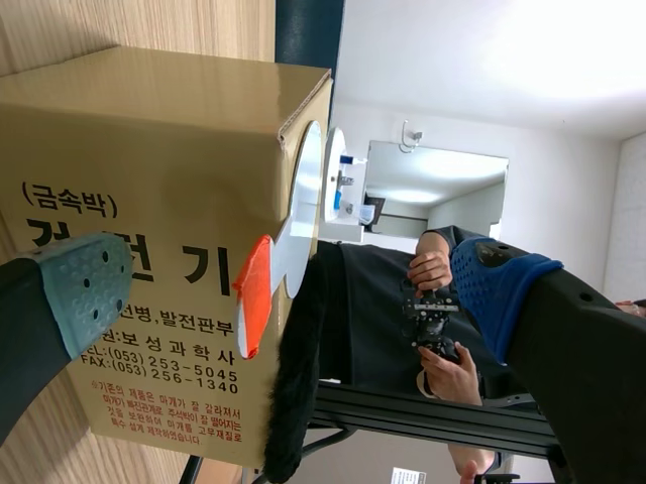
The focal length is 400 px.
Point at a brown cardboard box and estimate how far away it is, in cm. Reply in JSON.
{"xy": [165, 150], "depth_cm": 11.2}
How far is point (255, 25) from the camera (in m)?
0.396
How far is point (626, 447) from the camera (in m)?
0.063
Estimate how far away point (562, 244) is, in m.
2.595
